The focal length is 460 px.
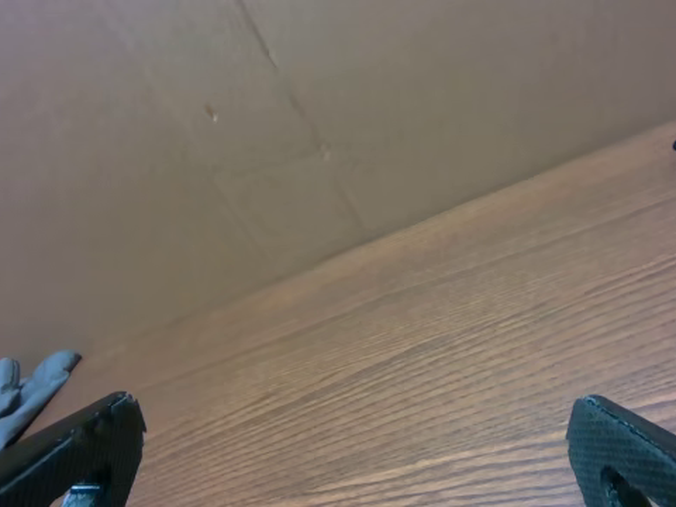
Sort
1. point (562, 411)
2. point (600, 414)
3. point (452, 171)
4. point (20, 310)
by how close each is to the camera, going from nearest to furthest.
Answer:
point (600, 414) < point (562, 411) < point (452, 171) < point (20, 310)

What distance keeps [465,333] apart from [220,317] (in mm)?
401

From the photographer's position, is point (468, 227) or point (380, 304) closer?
point (380, 304)

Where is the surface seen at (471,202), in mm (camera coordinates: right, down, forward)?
(181, -70, 614)

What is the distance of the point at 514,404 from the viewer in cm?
30.6

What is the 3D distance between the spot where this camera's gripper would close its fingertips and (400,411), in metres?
0.275

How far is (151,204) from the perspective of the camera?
65.0 cm

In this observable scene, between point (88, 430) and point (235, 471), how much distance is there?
345 mm

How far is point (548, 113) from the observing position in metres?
0.560

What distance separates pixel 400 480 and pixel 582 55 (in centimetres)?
51.4

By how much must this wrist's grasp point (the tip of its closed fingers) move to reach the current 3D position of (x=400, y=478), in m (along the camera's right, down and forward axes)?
(0.038, 0.115, 0.207)

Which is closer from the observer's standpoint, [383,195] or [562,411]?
[562,411]

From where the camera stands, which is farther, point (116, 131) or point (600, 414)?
point (116, 131)

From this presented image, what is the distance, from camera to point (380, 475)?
0.312 m

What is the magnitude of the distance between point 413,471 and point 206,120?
1.576 ft

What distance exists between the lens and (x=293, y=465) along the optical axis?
358 mm

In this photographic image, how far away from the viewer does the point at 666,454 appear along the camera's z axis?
0.214 ft

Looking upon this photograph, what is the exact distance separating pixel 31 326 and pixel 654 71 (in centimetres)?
98.1

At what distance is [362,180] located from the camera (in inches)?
24.29

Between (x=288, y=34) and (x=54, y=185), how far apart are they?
387 mm

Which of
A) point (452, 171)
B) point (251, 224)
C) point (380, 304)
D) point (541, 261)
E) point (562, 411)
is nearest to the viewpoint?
point (562, 411)

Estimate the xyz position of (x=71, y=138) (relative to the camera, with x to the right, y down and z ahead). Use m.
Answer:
(-0.352, -0.152, 0.612)

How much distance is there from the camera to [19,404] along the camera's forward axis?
69.9 cm

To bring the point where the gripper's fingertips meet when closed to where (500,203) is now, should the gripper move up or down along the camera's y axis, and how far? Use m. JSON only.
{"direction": "up", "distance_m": 0.097}

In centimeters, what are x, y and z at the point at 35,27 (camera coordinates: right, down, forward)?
(-35.8, -26.9, 55.0)

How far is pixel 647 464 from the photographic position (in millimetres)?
69

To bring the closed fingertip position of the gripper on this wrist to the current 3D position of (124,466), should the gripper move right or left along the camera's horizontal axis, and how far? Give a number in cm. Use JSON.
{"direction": "left", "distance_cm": 4.5}
